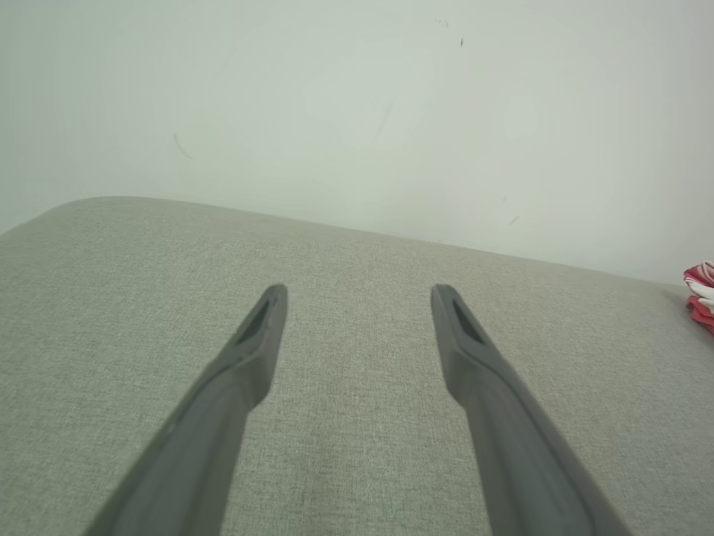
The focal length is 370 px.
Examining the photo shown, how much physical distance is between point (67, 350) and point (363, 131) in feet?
1.478

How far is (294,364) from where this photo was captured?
23.9 centimetres

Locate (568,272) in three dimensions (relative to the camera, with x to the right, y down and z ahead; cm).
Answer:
(26.9, 0.5, 46.1)

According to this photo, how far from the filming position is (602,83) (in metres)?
0.512

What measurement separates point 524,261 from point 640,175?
0.318 m

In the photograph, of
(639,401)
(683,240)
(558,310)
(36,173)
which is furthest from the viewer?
(683,240)

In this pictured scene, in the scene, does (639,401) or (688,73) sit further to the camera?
(688,73)

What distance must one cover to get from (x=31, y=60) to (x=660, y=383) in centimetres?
83.3

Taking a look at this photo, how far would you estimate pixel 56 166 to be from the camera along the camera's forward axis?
55.0 centimetres

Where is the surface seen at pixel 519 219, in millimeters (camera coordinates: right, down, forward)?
(277, -84, 619)

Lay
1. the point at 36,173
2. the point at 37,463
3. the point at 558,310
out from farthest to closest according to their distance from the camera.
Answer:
the point at 36,173
the point at 558,310
the point at 37,463

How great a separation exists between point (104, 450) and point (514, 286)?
14.34 inches

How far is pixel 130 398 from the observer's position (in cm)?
20.3

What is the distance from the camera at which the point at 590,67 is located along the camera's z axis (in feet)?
1.643

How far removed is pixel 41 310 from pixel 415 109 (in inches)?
19.37

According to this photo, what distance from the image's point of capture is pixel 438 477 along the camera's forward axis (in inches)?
7.74

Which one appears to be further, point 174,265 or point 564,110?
point 564,110

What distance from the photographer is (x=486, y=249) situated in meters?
0.644

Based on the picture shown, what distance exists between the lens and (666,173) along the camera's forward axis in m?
0.582

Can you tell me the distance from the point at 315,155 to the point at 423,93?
18.3cm

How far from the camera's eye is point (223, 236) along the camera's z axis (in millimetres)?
364

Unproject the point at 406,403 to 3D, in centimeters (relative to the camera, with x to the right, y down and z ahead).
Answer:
(3.1, 8.5, 22.9)

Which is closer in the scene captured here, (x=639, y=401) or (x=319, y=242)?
(x=639, y=401)
